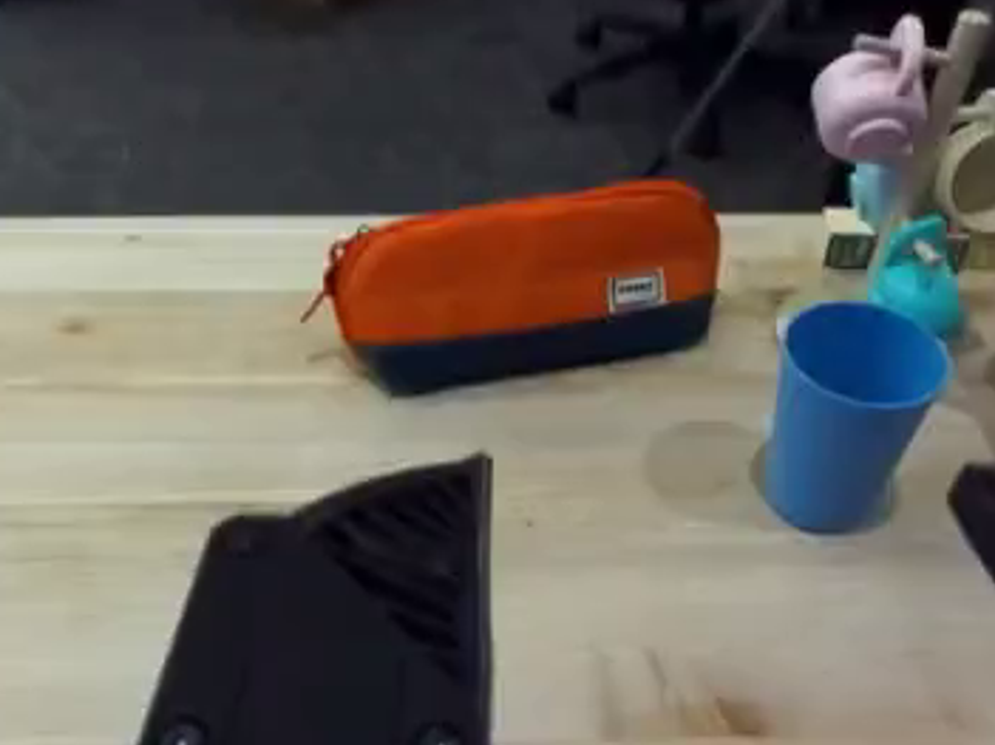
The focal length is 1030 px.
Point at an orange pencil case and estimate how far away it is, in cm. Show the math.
Pixel: (520, 287)
Edges: (336, 318), (719, 253)
Size in the image = √((719 - 336)² + (318 - 253)²) = 388 px
True size ≈ 23.0 cm
Depth = focal length · true size / size in the image = 1030 · 23.0 / 388 = 61.1 cm
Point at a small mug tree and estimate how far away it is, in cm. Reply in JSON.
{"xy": [917, 154], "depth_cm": 55.4}
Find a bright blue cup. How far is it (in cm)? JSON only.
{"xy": [843, 414], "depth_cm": 46.3}
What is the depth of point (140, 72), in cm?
297.2
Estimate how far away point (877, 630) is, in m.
0.490
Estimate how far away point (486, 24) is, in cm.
319.2
